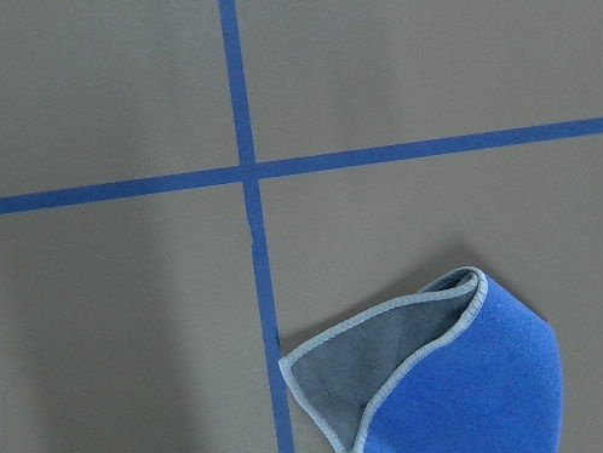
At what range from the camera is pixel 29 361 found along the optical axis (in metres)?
0.345

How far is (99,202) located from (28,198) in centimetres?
4.3

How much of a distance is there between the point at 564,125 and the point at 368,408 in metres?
0.220

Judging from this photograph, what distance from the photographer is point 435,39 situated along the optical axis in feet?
1.161

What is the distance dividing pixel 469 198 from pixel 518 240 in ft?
0.141

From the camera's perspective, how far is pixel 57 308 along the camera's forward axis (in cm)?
34.5

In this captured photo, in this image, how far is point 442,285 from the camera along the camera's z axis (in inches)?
13.93

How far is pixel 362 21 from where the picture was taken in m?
0.350

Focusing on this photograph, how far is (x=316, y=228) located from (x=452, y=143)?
0.334 ft

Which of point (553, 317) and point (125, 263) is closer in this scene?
point (125, 263)

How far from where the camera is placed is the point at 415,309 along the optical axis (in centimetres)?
34.6

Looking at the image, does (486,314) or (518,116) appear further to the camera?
(518,116)

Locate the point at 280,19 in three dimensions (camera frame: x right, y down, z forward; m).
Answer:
(-0.013, -0.128, 0.346)

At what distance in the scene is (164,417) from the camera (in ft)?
1.157

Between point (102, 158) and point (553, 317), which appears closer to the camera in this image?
point (102, 158)

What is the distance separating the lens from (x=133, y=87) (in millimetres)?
342

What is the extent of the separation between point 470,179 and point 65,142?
0.254 metres

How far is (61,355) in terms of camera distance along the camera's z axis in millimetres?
347

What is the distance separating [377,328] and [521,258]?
0.105 m

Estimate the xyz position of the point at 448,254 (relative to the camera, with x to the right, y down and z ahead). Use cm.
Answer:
(9.5, 1.8, 36.3)

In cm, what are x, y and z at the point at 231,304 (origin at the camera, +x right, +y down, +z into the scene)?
(-4.4, 4.9, 35.3)
